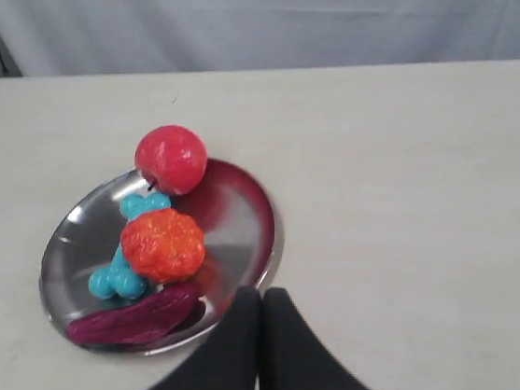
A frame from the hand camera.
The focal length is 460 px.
Input: depth from camera for the red toy at pixel (170, 158)
[A] 34.8 centimetres [B] 49.7 centimetres
Output: [B]
Input: Tell me if the red toy at pixel (170, 158) is wider than 20 centimetres.
[A] No [B] Yes
Output: [A]
